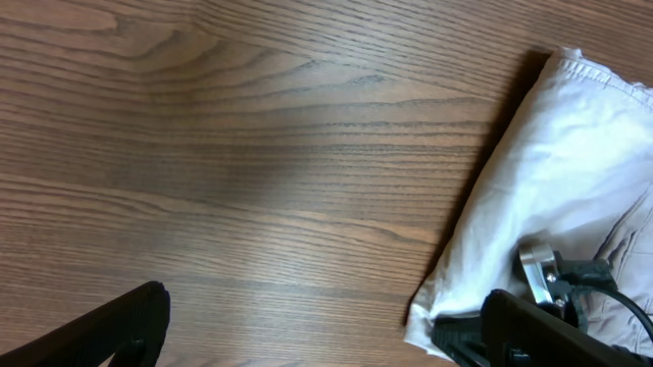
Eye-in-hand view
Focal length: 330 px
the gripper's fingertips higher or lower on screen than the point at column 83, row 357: higher
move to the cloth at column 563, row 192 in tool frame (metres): right 0.195, down 0.053 and forward 0.170
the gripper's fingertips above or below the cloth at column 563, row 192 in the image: below
